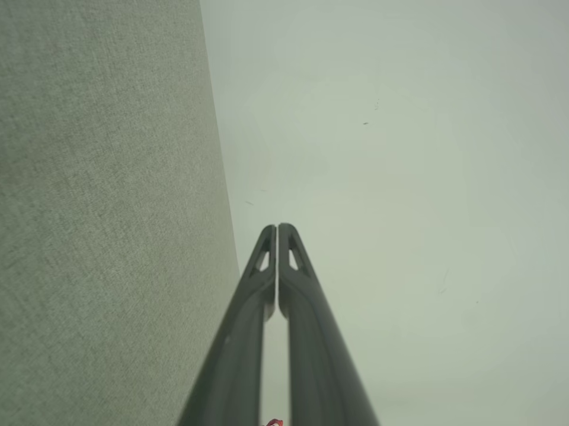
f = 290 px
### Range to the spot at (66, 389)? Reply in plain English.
From the viewpoint of this photo, the spot at (66, 389) is 14.9 centimeters away.

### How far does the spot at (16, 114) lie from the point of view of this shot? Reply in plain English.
The photo places the spot at (16, 114) at a depth of 12.6 centimeters.

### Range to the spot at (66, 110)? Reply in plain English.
Measured from the camera, the spot at (66, 110) is 15.4 centimeters away.

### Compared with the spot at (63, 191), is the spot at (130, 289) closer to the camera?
no

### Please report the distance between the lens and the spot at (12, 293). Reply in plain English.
Looking through the camera, the spot at (12, 293) is about 12.3 centimeters away.

